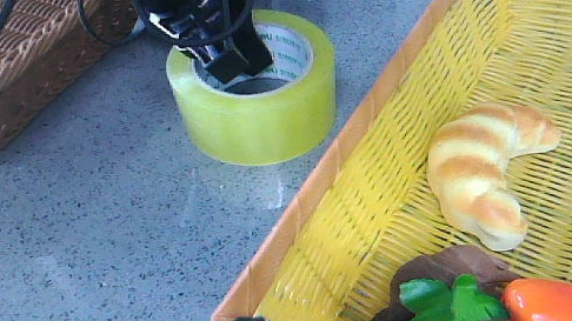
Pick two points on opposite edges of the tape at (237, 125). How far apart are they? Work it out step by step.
Actual size ≈ 11.0 cm
Edge pixels: (183, 121), (333, 60)
Size in pixels = √((333 − 183)² + (121 − 60)²) = 162 px
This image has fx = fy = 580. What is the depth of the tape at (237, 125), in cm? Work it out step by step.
Distance = focal length × actual size / size in pixels = 580 × 11.0 / 162 = 39.4 cm
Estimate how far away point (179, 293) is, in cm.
33.3
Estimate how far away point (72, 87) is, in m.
0.434
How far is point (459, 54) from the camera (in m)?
0.405
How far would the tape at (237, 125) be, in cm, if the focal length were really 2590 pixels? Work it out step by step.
Distance = focal length × actual size / size in pixels = 2590 × 11.0 / 162 = 175.9 cm
